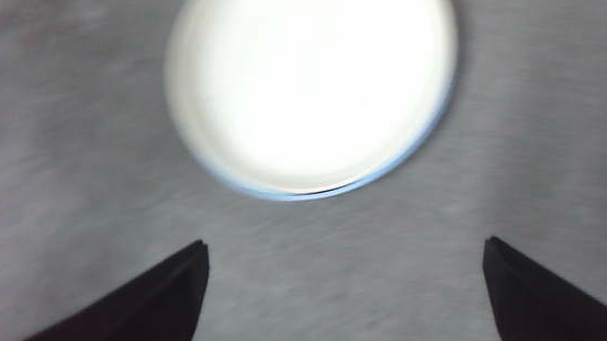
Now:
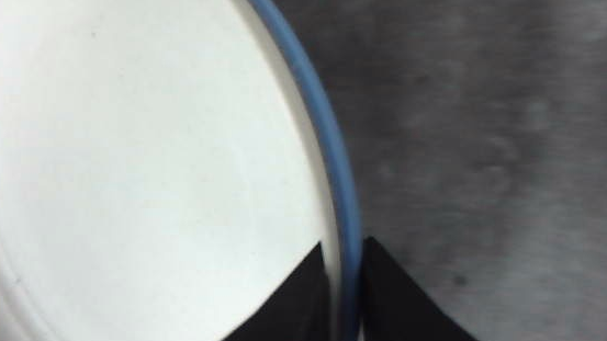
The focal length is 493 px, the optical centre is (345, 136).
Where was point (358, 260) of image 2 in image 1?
on the gripper
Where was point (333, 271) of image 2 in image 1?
on the gripper
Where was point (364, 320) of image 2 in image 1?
on the gripper
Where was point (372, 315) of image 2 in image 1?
on the gripper
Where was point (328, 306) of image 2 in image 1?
on the gripper
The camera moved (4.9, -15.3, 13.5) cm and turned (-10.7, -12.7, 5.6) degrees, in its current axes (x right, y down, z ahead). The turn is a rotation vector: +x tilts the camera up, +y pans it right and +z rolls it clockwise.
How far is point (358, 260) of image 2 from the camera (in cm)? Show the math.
Match in image 1: it moves with the camera, so can't triangulate
Depth by eye ≈ 11.4 cm
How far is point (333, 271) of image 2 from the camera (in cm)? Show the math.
Match in image 1: it moves with the camera, so can't triangulate
Depth by eye ≈ 10.9 cm
